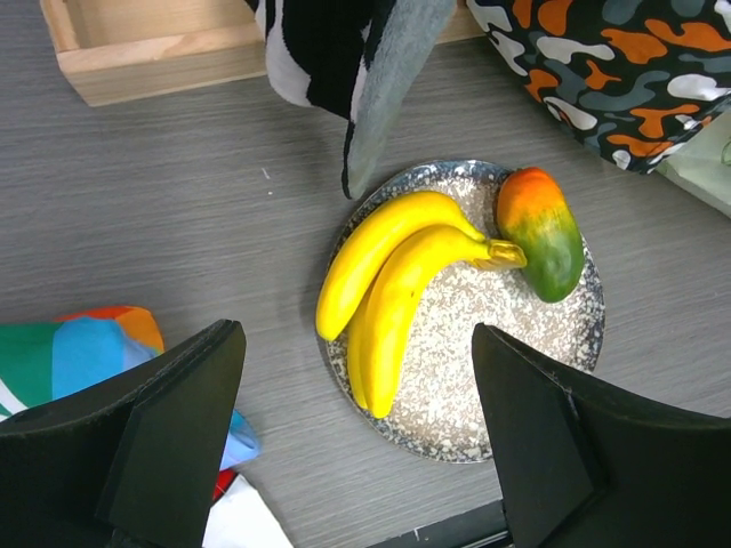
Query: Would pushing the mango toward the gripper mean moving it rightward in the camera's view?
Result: No
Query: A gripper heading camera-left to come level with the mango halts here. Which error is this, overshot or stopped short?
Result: Overshot
